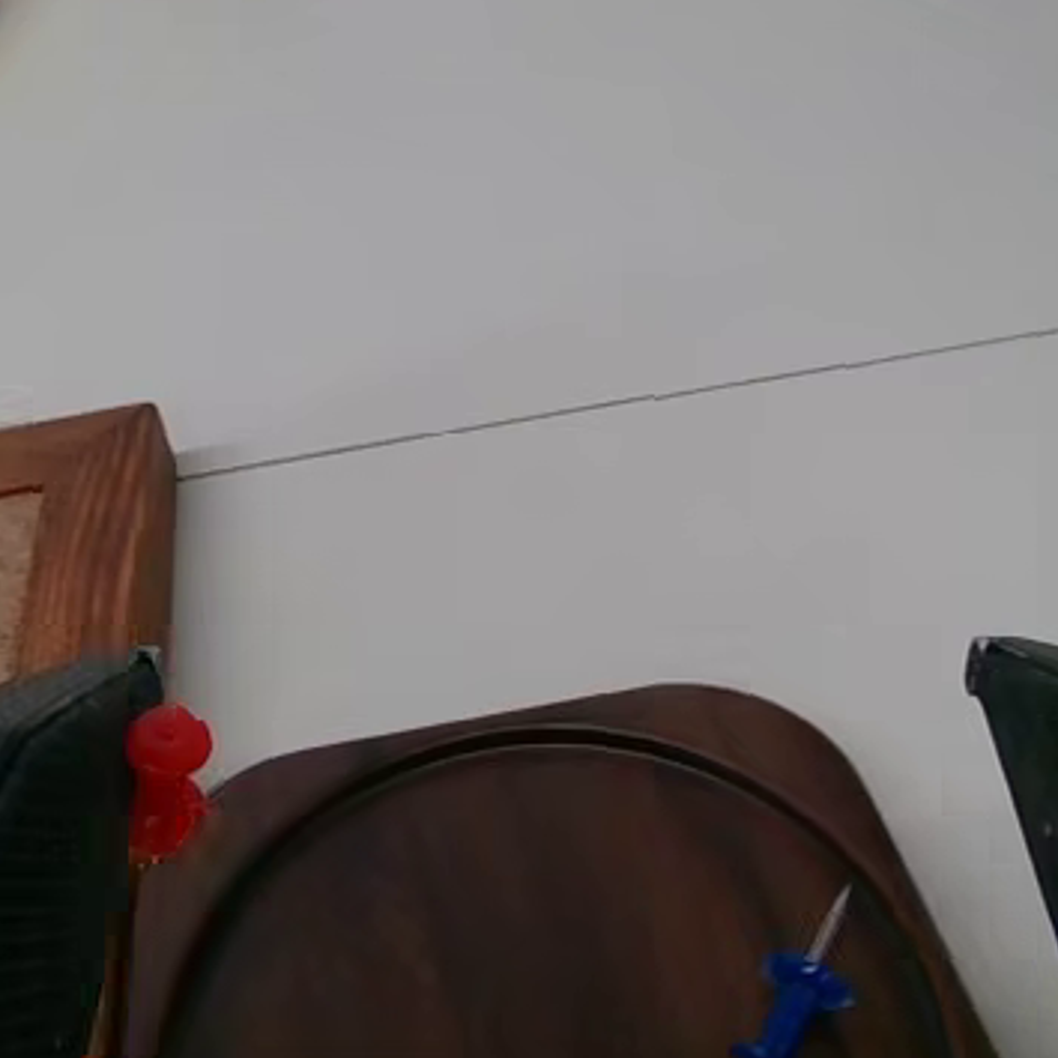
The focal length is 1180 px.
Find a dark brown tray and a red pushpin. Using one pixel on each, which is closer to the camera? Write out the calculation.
Dark brown tray: at (464, 1026), depth ~ 13.6 cm
Red pushpin: at (162, 763), depth ~ 9.4 cm
Compare the depths: 9.4 < 13.6
Answer: red pushpin
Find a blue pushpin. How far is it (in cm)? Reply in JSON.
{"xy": [799, 996], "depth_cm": 13.3}
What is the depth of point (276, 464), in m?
0.212
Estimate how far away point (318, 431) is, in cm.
21.9
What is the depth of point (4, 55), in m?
0.417
